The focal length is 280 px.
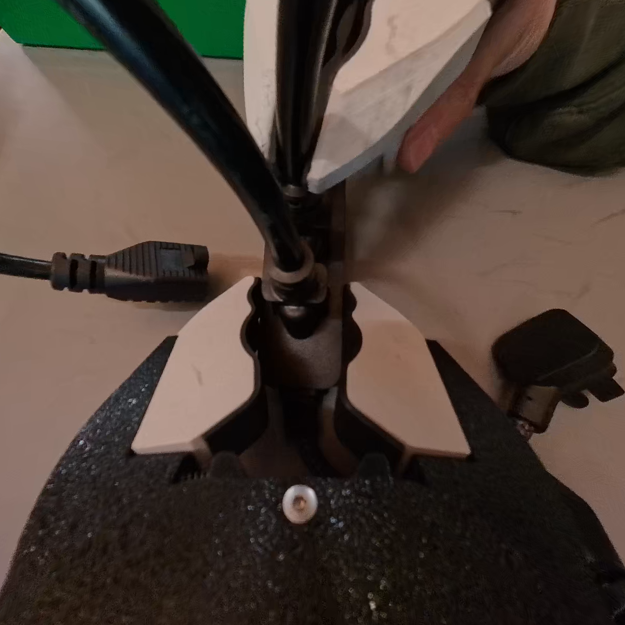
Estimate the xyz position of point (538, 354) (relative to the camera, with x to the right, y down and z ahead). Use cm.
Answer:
(9.8, 1.8, 12.8)

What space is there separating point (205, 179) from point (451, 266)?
0.168 metres

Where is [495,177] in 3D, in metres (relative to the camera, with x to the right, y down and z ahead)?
(0.119, -0.088, 0.188)

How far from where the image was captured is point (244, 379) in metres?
0.077

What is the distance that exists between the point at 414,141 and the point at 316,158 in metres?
0.050

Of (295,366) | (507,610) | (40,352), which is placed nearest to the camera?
(507,610)

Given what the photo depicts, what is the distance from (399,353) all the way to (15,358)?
20.1 cm

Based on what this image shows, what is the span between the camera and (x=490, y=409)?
0.236ft

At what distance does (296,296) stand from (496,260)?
5.41 inches

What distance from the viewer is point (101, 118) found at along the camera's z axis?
0.208m

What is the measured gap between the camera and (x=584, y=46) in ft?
0.428

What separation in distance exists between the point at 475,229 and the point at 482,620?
0.181 meters

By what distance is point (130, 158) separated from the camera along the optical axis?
19.6 centimetres

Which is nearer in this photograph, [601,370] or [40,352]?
[601,370]

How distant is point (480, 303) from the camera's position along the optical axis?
16.1cm

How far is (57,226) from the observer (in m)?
0.178

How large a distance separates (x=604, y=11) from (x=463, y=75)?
0.287 feet

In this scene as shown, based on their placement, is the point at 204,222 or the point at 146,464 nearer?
the point at 146,464

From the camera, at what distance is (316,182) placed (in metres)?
0.075

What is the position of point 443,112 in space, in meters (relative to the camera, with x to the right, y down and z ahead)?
(0.046, -0.070, 0.100)

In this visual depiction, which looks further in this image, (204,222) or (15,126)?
(15,126)

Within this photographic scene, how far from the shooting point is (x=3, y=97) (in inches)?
8.46

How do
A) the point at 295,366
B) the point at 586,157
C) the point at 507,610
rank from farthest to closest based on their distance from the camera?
the point at 586,157
the point at 295,366
the point at 507,610
